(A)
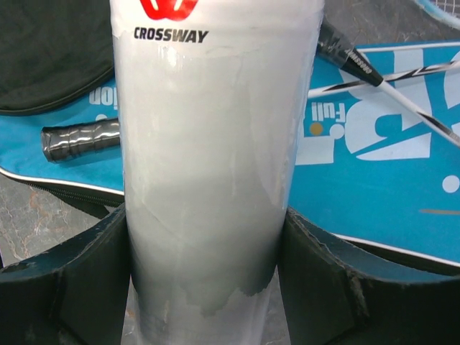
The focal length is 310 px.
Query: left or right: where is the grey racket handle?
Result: left
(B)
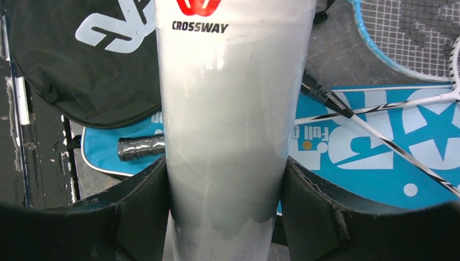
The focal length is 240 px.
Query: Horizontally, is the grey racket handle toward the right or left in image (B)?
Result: left
